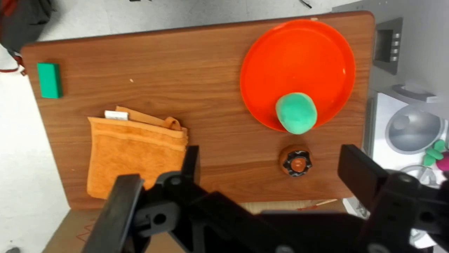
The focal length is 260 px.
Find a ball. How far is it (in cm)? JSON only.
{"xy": [296, 112], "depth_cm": 40.2}
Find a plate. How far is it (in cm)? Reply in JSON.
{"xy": [298, 56], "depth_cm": 43.0}
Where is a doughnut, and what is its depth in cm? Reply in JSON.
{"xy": [292, 162], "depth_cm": 47.7}
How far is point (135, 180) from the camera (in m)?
0.113
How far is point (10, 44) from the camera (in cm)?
111.3
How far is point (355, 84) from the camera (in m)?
0.444
